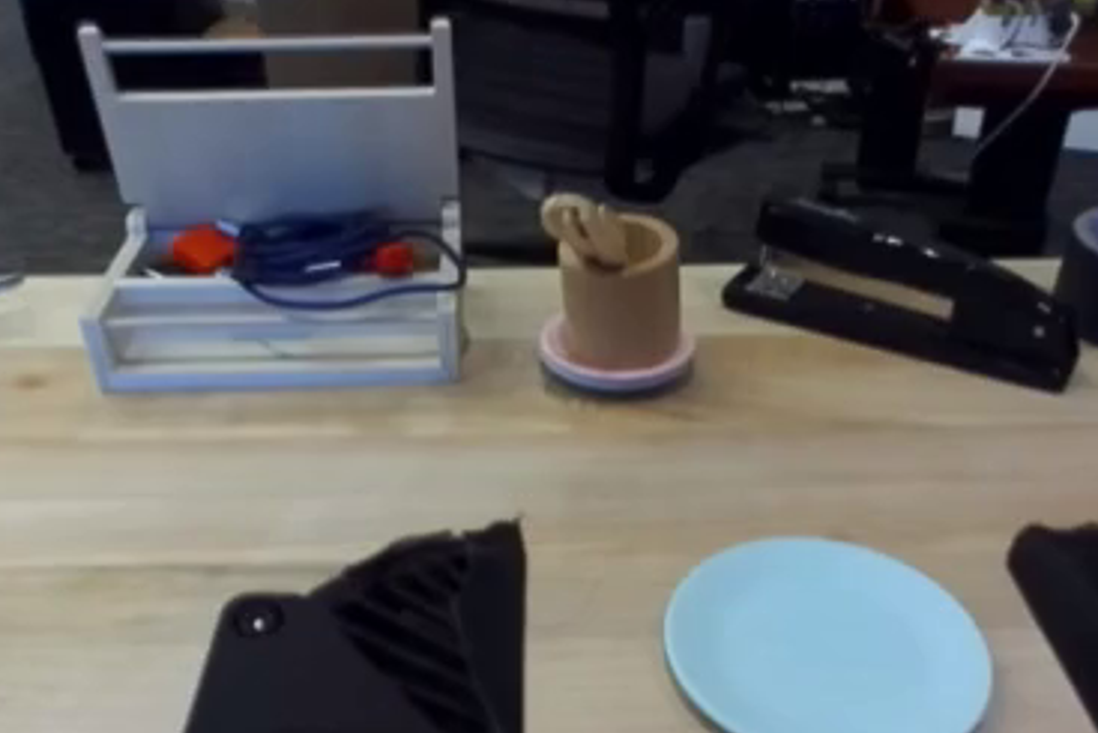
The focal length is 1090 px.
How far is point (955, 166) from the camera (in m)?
2.891
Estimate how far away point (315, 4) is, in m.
2.348
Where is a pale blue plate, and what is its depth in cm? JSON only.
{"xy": [827, 656], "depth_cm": 39.4}
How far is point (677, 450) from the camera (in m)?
0.507
